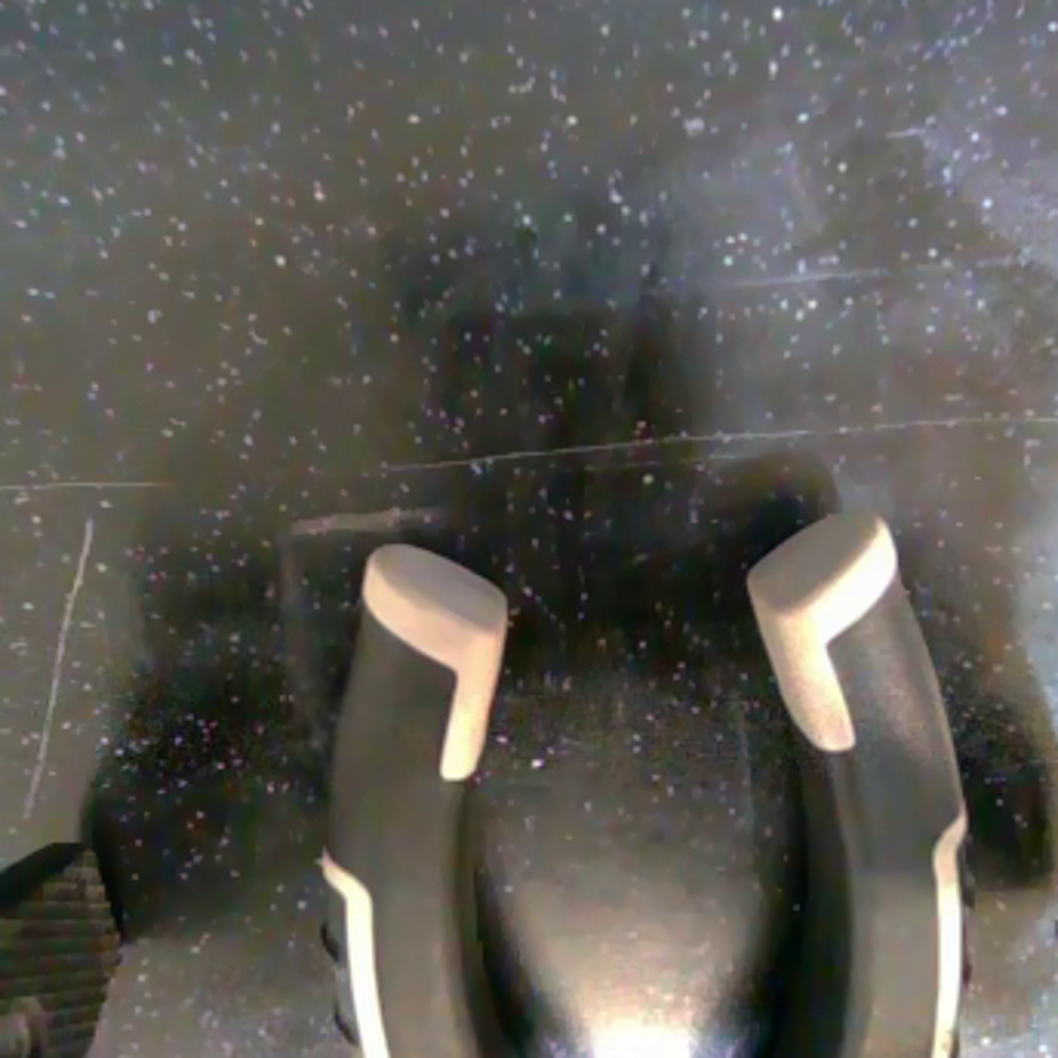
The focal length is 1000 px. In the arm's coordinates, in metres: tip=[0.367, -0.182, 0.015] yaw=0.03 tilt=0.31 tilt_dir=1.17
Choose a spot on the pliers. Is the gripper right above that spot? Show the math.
Pliers: at (865, 1031)
Spot straight below the gripper: (565, 877)
Error right in the picture ≈ 0.026 m
Error up in the picture ≈ -0.008 m
Picture right, in the arm's axes = (cos(yaw), sin(yaw)) = (cos(0.03), sin(0.03)) = (1.000, 0.030)
Picture up, in the arm's axes = (-sin(yaw), cos(yaw)) = (-0.030, 1.000)
Move = error right × picture right + error up × picture up = 0.026 × (1.000, 0.030) + (-0.008) × (-0.030, 1.000) = (0.026, -0.007) m
New position = tip + move = (0.367, -0.182) + (0.026, -0.007) = (0.393, -0.189) m
Distance to move = √(0.026² + (-0.007)²) = 0.027 m
Lined up (within 0.02 m)? 0.027 ≥ 0.02, so no
